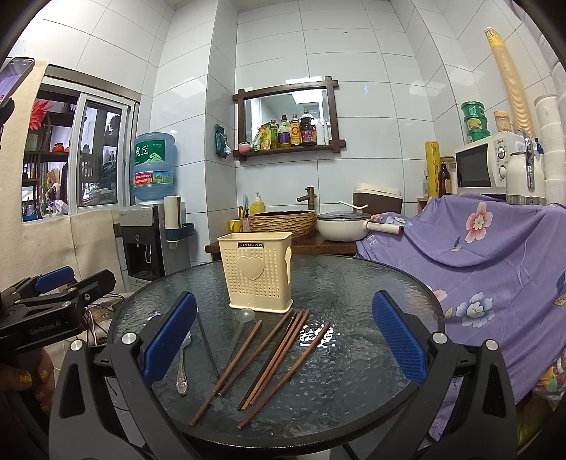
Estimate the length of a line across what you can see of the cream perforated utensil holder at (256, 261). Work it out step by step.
Real size ≈ 13.6 cm
Edges: (224, 273), (290, 272)
Apparent size = √((290 - 224)² + (273 - 272)²) = 66 px
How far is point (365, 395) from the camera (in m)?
0.186
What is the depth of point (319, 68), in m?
1.281
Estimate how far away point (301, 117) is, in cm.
129.3
